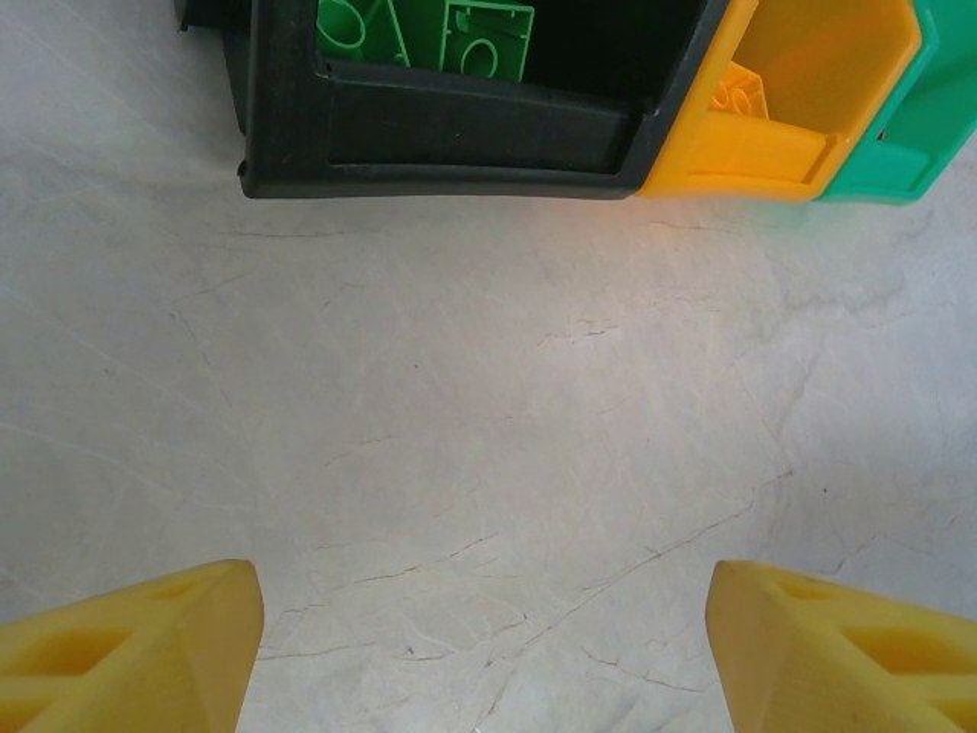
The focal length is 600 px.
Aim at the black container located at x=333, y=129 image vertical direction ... Up
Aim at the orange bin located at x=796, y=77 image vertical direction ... Up
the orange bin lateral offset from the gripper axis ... 13.3 centimetres to the right
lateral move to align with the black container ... 3.0 centimetres to the left
